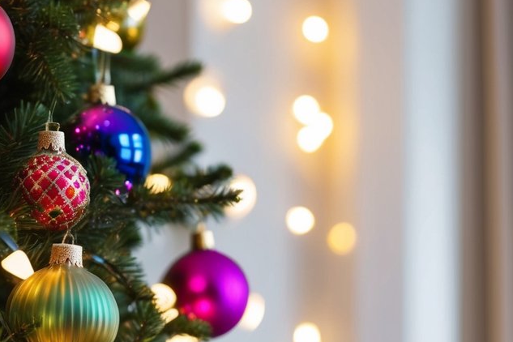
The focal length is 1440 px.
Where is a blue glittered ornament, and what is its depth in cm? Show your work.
Pixel: (113, 138)
Edge pixels: (83, 110), (147, 171)
Apparent span = √((147 − 83)² + (171 − 110)²) = 88 px
Real span ≈ 6.1 cm
Distance = focal length × real span / apparent span = 1440 × 6.1 / 88 = 99.8 cm
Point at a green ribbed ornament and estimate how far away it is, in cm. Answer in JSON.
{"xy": [63, 311], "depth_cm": 82.4}
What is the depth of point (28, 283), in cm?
83.7
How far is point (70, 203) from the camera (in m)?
0.866
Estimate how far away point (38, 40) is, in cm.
92.2
